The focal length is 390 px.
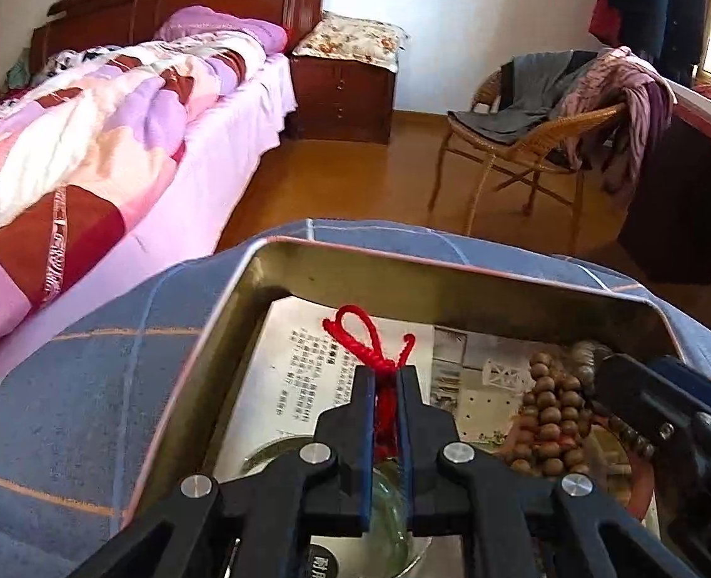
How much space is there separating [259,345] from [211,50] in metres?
1.34

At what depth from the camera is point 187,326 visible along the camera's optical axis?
0.596 feet

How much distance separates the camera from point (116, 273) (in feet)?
1.67

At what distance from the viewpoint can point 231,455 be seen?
132 millimetres

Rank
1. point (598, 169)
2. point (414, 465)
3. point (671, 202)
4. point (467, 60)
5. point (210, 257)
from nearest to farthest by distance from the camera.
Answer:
point (414, 465) → point (210, 257) → point (598, 169) → point (671, 202) → point (467, 60)

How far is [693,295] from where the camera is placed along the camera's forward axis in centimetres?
115.3

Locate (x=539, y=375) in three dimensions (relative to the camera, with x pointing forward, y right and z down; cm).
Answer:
(13.9, 7.3, 3.5)

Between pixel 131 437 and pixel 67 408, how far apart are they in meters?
0.04

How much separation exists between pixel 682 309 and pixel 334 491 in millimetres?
1624

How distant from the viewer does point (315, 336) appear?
0.18 metres

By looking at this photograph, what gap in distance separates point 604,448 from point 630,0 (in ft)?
7.21

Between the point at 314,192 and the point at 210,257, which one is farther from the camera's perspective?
the point at 314,192

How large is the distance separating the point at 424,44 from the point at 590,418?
2.29 m

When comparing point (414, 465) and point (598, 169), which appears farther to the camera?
point (598, 169)

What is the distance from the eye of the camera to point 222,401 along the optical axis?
0.481 ft

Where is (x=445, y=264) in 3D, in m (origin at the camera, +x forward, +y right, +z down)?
(0.158, 0.038, -0.010)

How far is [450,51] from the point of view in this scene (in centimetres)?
189.1

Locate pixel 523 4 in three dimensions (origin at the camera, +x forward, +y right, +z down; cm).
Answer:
(164.2, 96.0, -167.3)

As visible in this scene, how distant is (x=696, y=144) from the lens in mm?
847

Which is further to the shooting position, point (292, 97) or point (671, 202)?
point (292, 97)

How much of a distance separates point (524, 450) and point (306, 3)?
2.11 metres

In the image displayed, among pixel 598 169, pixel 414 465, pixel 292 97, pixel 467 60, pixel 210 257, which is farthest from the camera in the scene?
pixel 467 60

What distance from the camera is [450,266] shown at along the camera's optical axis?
0.16 meters
